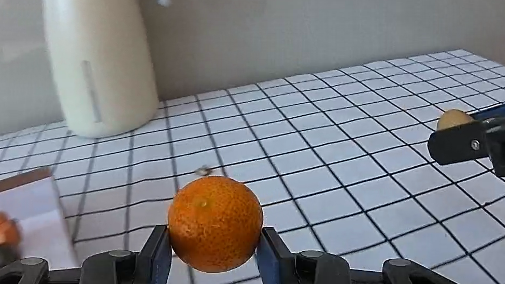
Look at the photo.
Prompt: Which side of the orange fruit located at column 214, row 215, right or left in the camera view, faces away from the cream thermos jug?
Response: Right.

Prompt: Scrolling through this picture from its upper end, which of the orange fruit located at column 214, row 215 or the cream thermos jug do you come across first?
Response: The cream thermos jug.

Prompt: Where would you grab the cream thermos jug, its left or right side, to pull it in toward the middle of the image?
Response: Right.

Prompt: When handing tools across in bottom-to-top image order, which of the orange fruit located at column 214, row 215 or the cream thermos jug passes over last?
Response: The cream thermos jug.

